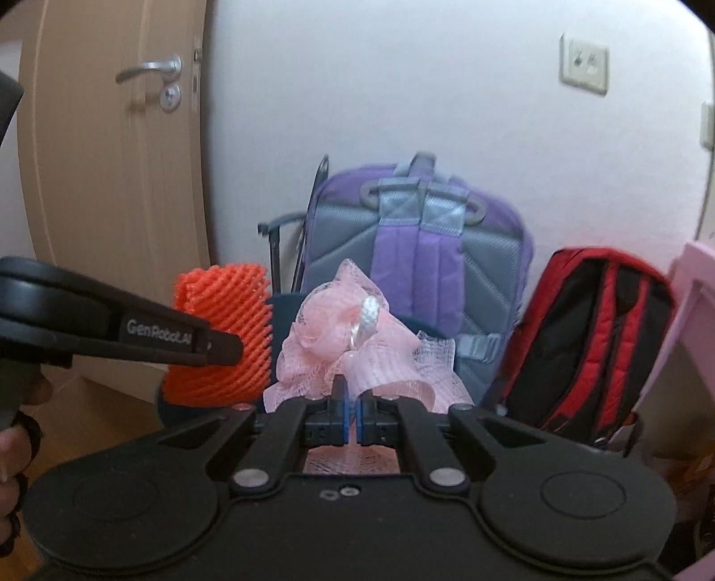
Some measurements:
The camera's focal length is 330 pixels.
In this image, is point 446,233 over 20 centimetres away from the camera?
Yes.

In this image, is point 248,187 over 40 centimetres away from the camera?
Yes.

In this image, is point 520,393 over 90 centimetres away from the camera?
No.

